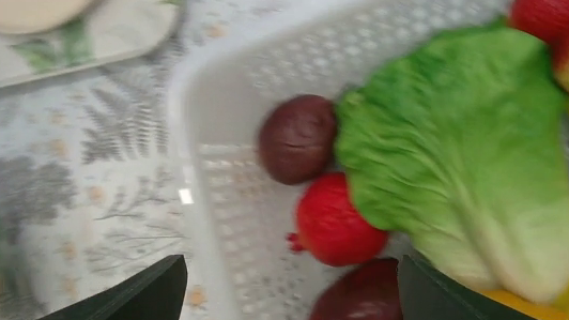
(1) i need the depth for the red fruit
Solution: ~26.4 cm
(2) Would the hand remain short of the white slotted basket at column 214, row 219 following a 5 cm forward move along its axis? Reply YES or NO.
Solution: YES
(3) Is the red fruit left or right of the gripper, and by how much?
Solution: right by 2.5 cm
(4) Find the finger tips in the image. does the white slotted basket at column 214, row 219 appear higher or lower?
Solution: higher
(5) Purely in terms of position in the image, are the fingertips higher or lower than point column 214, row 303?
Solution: higher
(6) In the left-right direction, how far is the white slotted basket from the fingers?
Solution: left by 4.7 cm
